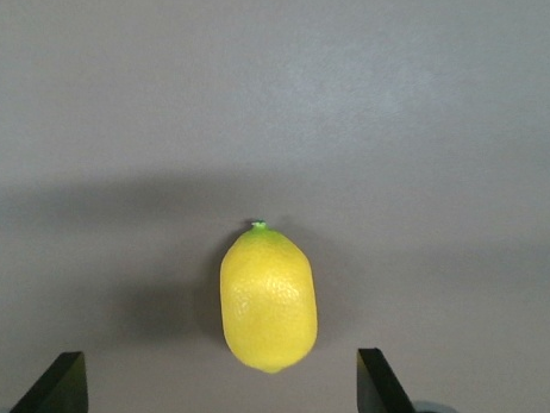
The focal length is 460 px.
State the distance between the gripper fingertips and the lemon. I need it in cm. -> 9.3 cm
